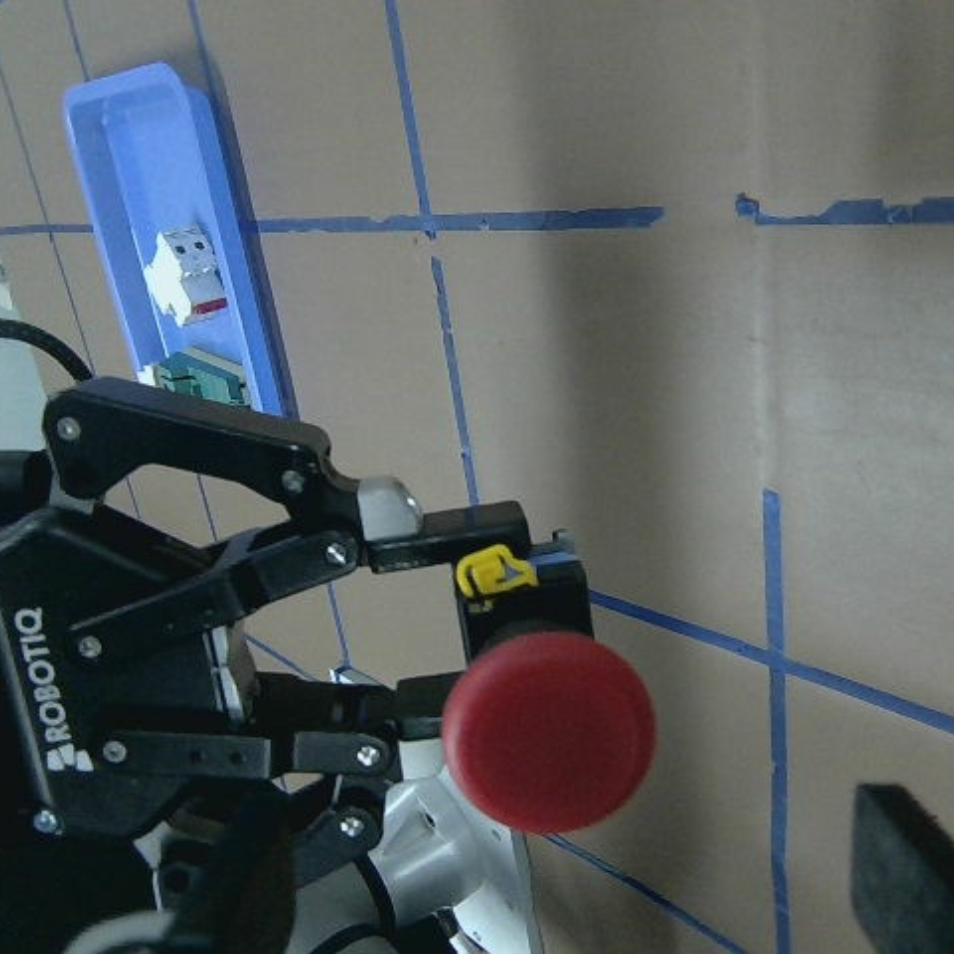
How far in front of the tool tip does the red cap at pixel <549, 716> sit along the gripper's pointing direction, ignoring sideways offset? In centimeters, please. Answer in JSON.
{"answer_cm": 0.7}
